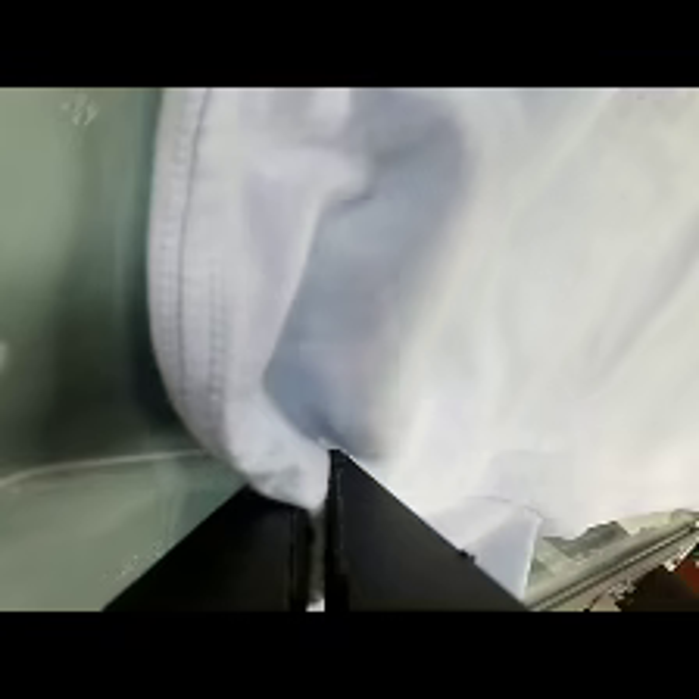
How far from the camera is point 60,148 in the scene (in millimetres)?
99

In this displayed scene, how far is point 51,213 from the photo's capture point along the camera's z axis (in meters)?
0.103

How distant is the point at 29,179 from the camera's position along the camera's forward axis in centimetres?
9.9

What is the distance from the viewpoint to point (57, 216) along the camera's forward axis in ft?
0.339

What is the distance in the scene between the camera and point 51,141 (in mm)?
98
